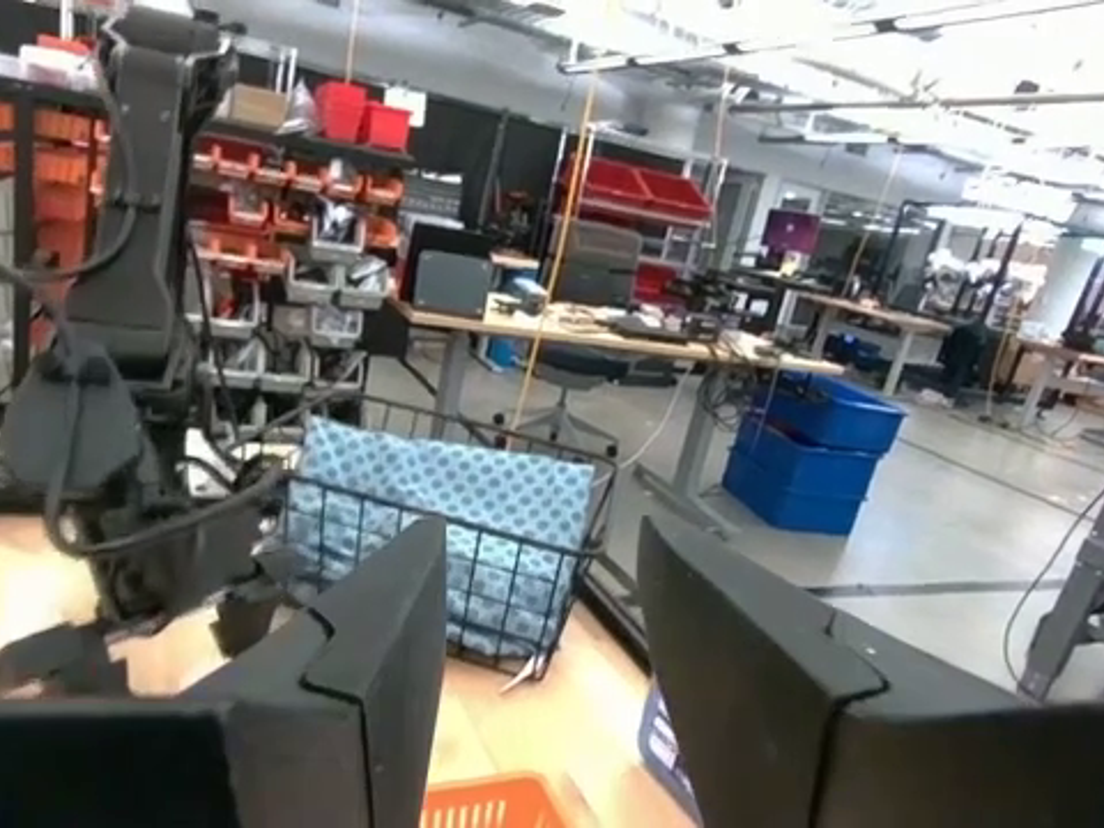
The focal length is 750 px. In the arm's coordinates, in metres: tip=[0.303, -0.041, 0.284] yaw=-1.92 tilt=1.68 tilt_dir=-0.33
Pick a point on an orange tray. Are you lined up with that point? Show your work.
Orange tray: pixel (507, 792)
Spot straight below the gripper: below the image
Gap right in the image ≈ 0.043 m
Gap up in the image ≈ 0.214 m
Image right, in the arm's axes = (cos(yaw), sin(yaw)) = (cos(-1.92), sin(-1.92)) = (-0.342, -0.940)
Image up, in the arm's axes = (-sin(yaw), cos(yaw)) = (0.940, -0.342)
Move = gap right * image right + gap up * image up = 0.043 * (-0.342, -0.940) + 0.214 * (0.940, -0.342) = (0.186, -0.114) m
New position = tip + move = (0.303, -0.041) + (0.186, -0.114) = (0.489, -0.155) m
Distance to move = sqrt(0.186^2 + (-0.114)^2) = 0.218 m
Lined up (within 0.02 m)? 0.218 >= 0.02, so no
